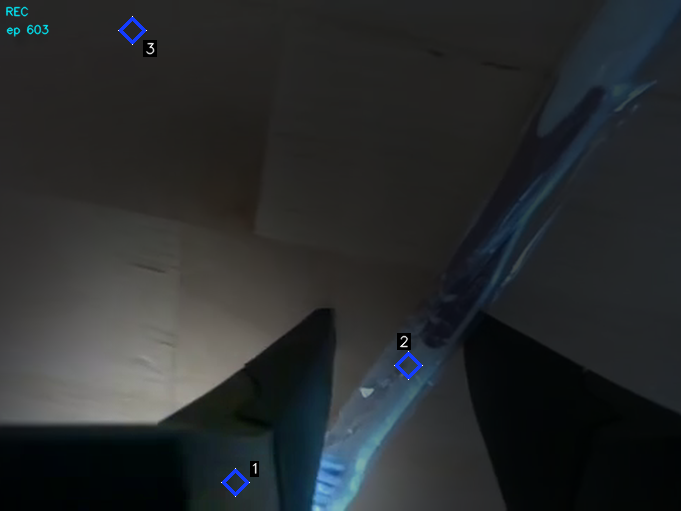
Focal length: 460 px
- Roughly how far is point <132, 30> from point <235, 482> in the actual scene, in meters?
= 0.086
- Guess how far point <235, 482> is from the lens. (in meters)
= 0.046
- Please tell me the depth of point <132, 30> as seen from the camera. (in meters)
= 0.091
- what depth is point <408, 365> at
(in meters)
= 0.110
